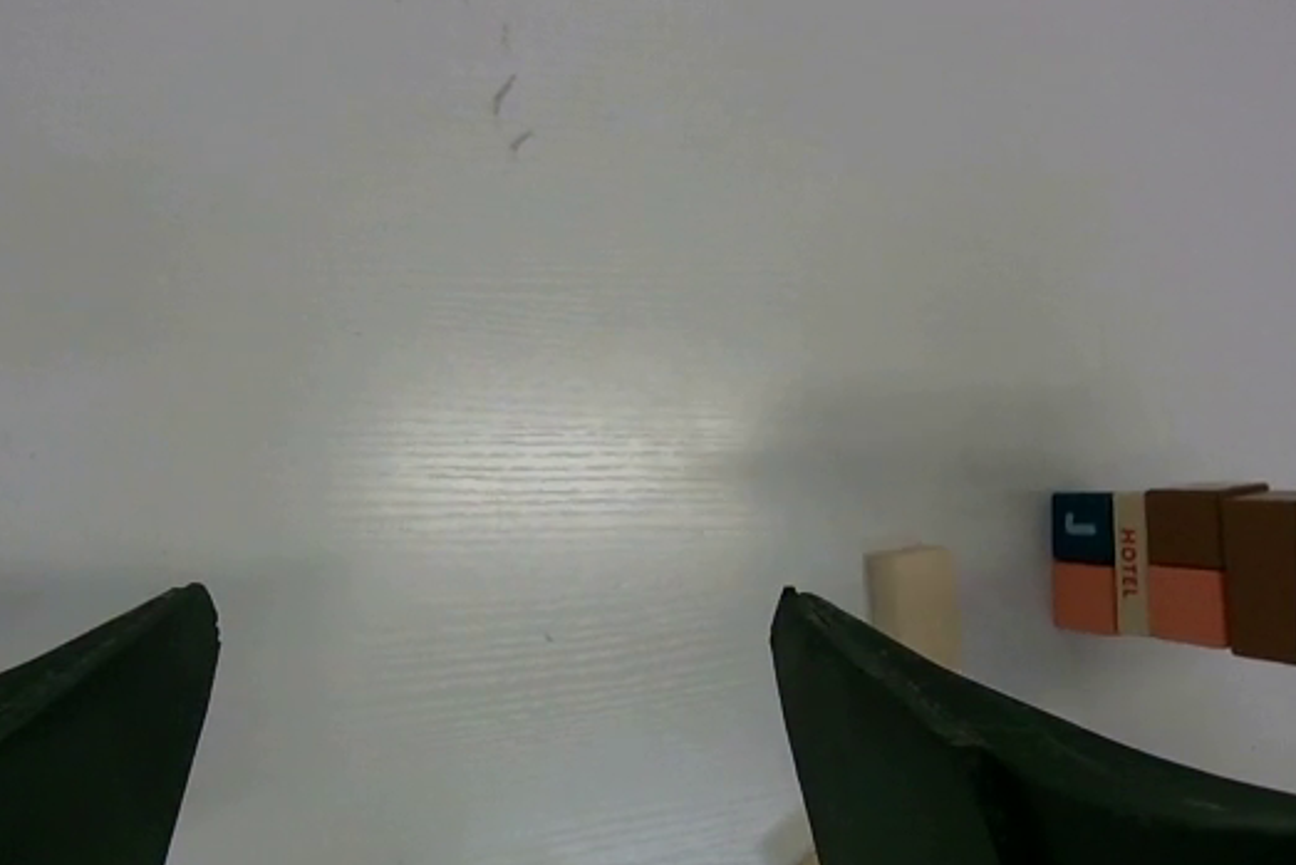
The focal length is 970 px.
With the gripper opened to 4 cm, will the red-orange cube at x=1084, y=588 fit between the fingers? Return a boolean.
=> True
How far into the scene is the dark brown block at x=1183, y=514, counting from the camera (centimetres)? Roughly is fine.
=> 37
